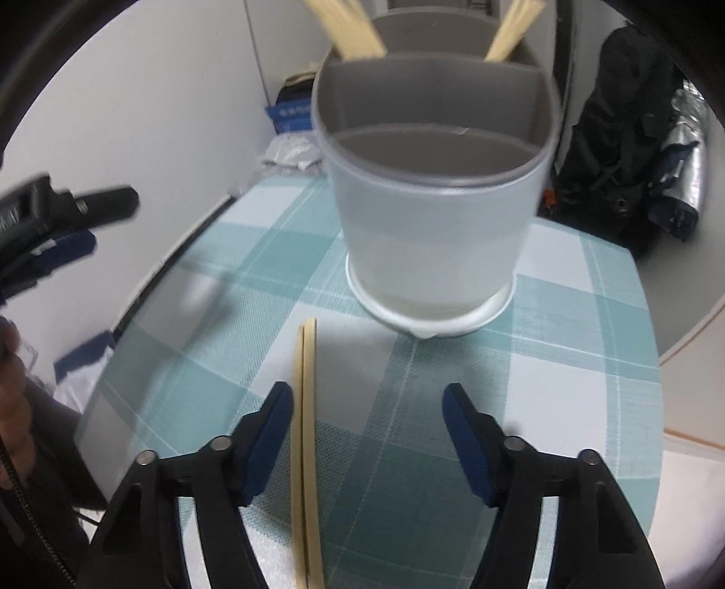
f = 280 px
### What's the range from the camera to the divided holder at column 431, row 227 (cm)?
Roughly 9.8 centimetres

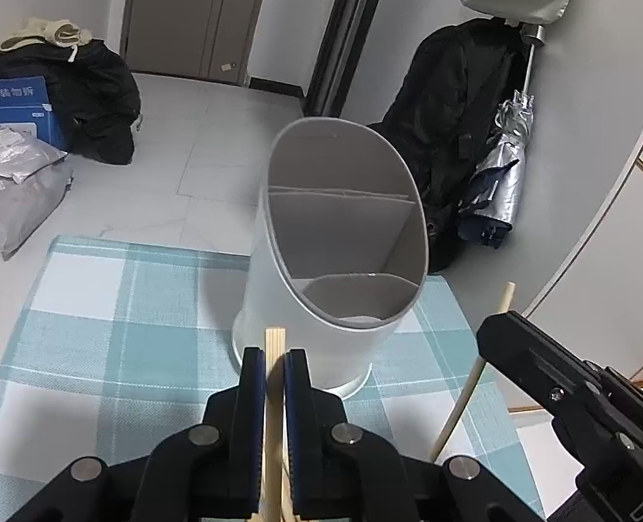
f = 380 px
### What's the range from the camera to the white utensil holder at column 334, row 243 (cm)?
Roughly 25.0 centimetres

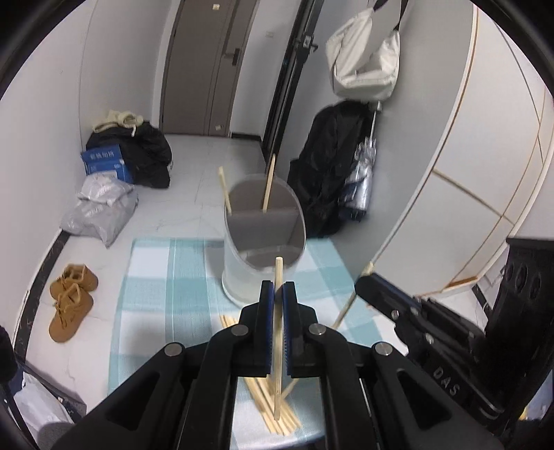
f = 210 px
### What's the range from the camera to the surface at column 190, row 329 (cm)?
Roughly 27.6 centimetres

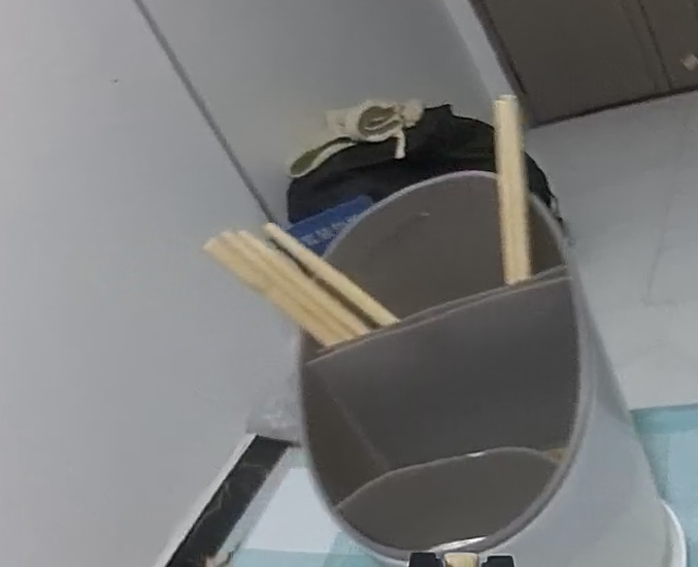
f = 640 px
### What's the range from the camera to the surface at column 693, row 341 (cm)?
Roughly 94.5 centimetres

